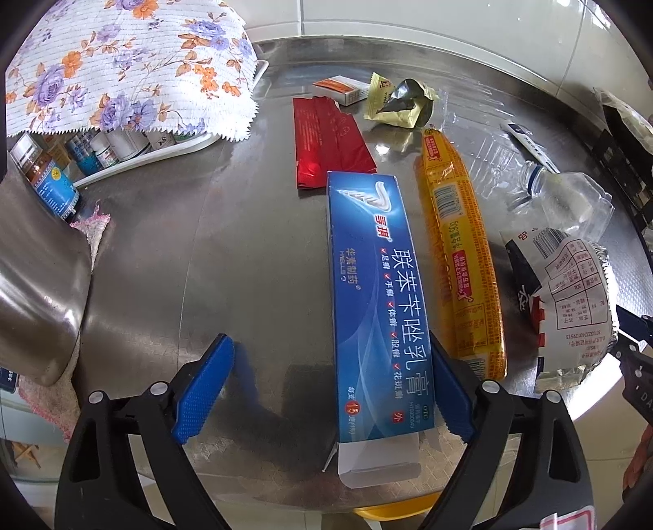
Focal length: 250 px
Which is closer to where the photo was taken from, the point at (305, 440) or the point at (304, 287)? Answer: the point at (305, 440)
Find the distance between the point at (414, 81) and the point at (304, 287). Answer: 20.1 centimeters
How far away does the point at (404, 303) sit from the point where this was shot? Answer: 10.1 centimeters
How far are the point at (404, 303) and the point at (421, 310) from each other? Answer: 0.9 centimeters
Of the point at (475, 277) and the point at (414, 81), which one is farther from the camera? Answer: the point at (414, 81)
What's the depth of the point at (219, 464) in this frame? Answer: 8.8 centimeters
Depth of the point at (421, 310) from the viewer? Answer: 10.0 centimeters
